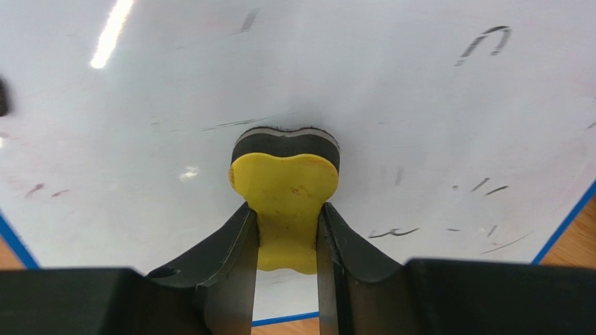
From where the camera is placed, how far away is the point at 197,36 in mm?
111

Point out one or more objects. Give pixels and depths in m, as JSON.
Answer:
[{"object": "yellow eraser", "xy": [284, 196], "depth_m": 0.117}]

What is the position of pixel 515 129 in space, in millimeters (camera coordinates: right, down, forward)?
(102, -18, 158)

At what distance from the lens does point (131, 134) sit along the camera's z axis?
5.28 inches

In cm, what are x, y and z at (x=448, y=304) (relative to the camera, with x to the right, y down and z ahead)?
(1.4, 1.3, 3.1)

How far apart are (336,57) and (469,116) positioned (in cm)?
7.1

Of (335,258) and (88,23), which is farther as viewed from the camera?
(88,23)

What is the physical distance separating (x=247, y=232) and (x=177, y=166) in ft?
0.17

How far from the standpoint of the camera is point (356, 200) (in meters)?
0.17

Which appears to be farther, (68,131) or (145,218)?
(145,218)

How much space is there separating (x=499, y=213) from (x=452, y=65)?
106 mm

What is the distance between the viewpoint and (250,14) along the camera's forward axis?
11.3 centimetres

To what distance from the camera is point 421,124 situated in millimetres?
148

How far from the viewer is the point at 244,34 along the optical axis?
0.357ft

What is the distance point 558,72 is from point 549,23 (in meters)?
0.03

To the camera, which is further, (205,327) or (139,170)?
(139,170)

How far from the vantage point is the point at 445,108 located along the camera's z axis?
0.14m

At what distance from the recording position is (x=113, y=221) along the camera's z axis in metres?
0.16
